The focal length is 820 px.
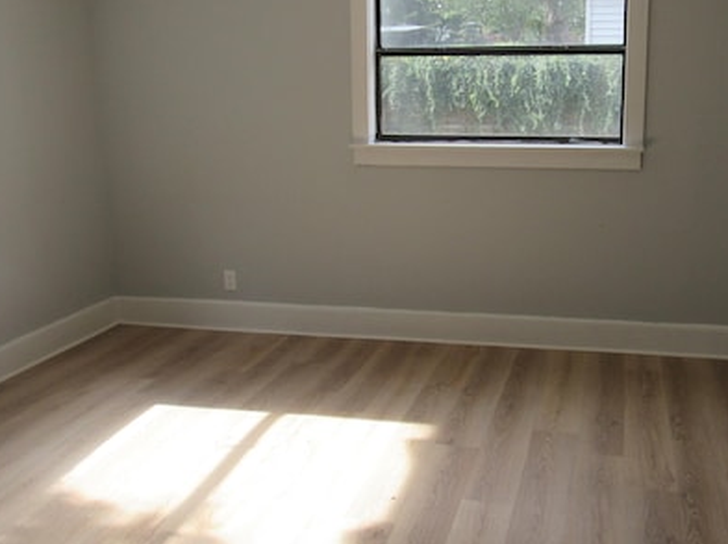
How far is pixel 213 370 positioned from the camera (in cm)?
428

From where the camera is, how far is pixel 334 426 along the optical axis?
11.7 ft

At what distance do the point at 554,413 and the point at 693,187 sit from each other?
4.54ft

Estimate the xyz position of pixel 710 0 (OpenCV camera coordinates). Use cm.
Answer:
(167, -131, 372)

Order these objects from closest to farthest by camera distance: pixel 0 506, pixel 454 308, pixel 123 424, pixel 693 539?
pixel 693 539 → pixel 0 506 → pixel 123 424 → pixel 454 308

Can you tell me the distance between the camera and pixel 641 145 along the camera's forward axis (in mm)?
3957

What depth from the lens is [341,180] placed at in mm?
4507

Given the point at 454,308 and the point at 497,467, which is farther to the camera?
the point at 454,308

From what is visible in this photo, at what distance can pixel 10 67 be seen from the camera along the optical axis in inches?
165

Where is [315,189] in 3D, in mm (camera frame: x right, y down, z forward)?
(-261, -460, 4560)

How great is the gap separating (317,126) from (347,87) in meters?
0.27

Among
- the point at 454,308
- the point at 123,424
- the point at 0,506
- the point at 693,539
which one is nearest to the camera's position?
the point at 693,539

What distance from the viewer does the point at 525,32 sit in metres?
4.10

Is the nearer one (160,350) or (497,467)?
(497,467)

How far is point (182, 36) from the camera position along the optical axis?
4.58 meters

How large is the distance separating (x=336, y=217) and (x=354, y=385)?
3.39 ft

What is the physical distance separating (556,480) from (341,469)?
2.67ft

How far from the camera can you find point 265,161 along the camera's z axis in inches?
181

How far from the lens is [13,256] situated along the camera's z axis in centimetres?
430

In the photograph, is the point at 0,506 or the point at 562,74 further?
the point at 562,74

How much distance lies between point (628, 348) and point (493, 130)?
136cm

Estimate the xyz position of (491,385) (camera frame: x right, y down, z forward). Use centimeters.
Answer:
(62, 54, 390)

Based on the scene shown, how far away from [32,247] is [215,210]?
3.14ft
